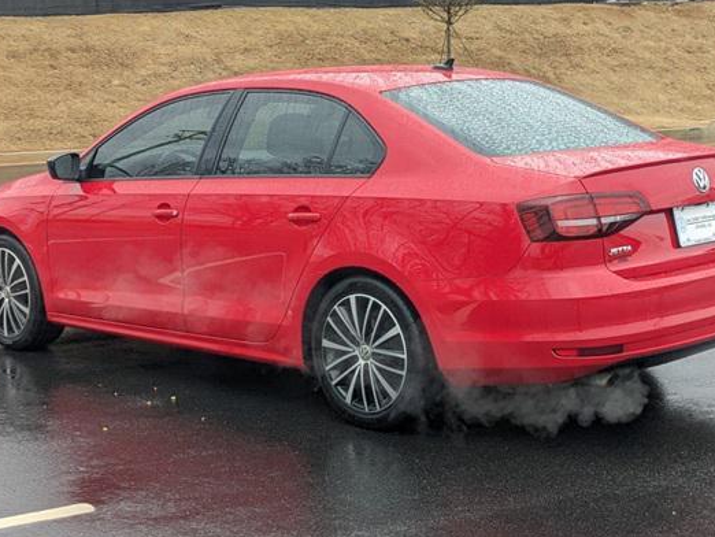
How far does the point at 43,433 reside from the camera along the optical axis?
246 inches

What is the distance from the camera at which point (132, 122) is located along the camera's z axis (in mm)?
7382

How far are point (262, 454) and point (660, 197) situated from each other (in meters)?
1.95

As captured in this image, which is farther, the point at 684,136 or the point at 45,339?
the point at 684,136

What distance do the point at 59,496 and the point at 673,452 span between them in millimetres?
2431

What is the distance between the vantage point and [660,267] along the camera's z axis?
5.66 metres

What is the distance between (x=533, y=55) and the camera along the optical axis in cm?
3111

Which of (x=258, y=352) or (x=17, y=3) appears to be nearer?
(x=258, y=352)

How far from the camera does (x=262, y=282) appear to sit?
253 inches

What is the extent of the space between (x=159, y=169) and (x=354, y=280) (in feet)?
5.09

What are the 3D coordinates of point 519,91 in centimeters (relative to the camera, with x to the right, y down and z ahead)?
(79, -86, 681)

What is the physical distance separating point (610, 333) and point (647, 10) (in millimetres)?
31139

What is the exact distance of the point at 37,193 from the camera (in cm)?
772

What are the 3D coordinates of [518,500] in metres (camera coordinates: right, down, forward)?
(0.59, 0.85, 5.13)

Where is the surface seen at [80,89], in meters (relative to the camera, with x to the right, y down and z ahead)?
(-5.05, -3.25, 25.58)

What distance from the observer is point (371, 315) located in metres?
6.01

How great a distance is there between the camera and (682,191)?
5796mm

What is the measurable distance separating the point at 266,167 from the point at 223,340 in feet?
2.79

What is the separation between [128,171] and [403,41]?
918 inches

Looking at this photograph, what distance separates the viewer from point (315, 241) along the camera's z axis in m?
6.16

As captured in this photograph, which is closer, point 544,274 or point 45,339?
point 544,274

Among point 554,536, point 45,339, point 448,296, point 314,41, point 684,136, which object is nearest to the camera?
point 554,536

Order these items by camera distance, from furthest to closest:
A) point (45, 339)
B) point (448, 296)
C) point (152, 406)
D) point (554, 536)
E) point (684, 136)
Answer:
1. point (684, 136)
2. point (45, 339)
3. point (152, 406)
4. point (448, 296)
5. point (554, 536)
